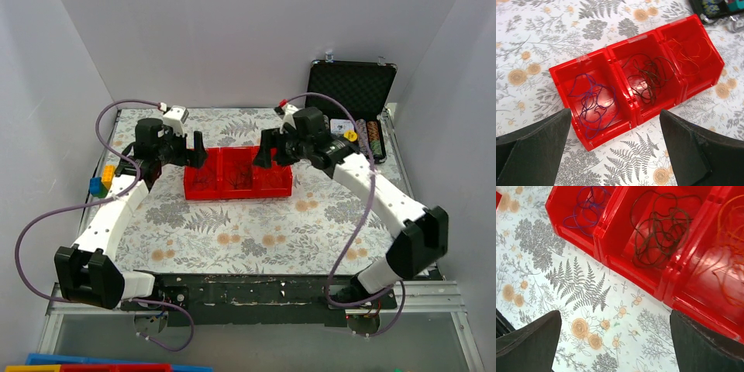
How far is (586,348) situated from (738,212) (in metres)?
0.34

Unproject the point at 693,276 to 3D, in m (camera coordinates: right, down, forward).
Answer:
(0.111, -0.003, 0.336)

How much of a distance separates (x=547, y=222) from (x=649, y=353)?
1.097 ft

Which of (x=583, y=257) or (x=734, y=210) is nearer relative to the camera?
(x=734, y=210)

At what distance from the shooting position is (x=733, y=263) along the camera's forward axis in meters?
0.32

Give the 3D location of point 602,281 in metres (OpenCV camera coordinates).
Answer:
(-0.032, 0.005, 0.407)

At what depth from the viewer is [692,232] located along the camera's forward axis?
0.878ft

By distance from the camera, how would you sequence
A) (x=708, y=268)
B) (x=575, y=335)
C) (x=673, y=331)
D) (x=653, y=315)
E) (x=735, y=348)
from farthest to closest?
1. (x=575, y=335)
2. (x=653, y=315)
3. (x=708, y=268)
4. (x=673, y=331)
5. (x=735, y=348)

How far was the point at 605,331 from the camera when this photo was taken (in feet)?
1.31

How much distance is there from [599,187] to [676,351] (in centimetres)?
34.7

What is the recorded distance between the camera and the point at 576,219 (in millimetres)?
416

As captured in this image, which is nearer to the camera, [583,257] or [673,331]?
[673,331]

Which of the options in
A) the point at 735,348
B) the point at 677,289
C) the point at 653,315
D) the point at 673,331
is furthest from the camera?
the point at 653,315

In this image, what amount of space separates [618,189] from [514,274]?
33.0 cm

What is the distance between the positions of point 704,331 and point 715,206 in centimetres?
20.2

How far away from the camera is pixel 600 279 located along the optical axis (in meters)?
0.41

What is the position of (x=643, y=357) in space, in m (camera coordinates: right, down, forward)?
(0.039, 0.132, 0.367)

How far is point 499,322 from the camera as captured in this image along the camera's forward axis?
0.53m

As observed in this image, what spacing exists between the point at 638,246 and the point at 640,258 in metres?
0.02

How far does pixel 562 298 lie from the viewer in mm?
444

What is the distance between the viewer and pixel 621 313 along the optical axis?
388 millimetres

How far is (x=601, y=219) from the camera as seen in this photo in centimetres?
32.2
